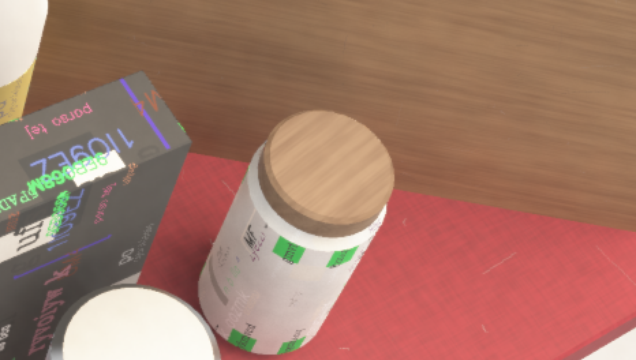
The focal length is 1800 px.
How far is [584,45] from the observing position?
31.81 inches

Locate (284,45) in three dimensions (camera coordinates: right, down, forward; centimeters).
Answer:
(-1.5, -6.1, 81.3)

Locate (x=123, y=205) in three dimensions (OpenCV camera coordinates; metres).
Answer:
(-0.074, 0.010, 0.685)

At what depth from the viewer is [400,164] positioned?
89.0cm

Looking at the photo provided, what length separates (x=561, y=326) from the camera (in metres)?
0.892

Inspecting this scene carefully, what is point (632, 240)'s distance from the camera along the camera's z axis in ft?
3.062

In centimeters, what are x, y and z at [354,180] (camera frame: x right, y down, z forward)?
(1.5, 0.0, 75.1)

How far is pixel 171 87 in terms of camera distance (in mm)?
842

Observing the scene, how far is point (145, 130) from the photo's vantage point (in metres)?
0.670

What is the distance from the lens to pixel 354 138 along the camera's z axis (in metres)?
0.763

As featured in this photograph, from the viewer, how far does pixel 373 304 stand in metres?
0.868

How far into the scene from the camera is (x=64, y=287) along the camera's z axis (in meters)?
0.718
